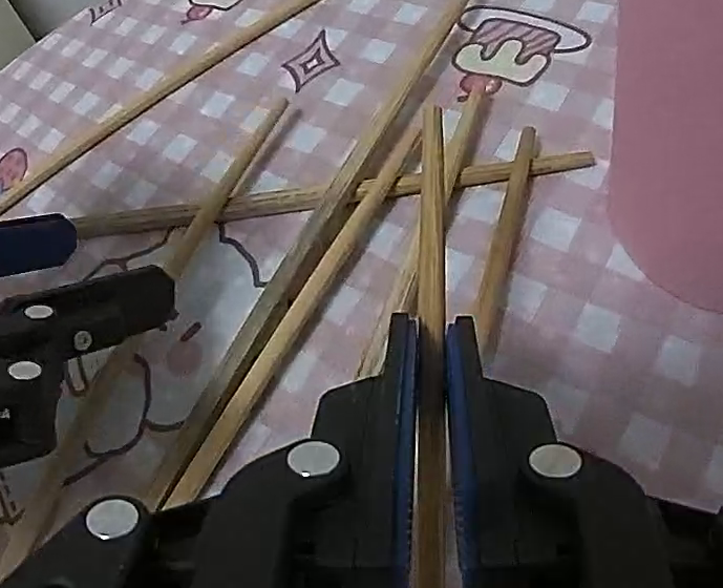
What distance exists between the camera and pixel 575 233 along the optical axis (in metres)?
0.185

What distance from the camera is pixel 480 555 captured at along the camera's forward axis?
0.074m

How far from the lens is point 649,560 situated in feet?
0.211

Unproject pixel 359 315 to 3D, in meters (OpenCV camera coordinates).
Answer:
(-0.001, 0.006, 0.192)

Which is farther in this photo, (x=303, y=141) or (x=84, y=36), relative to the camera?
(x=84, y=36)

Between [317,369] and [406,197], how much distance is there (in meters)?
0.062

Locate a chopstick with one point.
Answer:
[429, 205]

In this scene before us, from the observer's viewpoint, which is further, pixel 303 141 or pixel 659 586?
pixel 303 141

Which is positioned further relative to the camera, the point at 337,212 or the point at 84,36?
the point at 84,36

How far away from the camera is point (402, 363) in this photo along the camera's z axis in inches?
4.27

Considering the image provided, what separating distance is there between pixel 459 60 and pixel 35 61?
0.236 m

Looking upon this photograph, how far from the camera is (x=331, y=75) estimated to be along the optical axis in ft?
0.795

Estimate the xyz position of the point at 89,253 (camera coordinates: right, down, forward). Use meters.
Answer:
(-0.103, -0.012, 0.231)

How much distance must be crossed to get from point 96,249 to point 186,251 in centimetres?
4.2

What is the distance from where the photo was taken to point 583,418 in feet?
0.525

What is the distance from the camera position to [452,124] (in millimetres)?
215

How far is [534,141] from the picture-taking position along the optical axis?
201 mm

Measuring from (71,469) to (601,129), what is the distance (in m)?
0.205
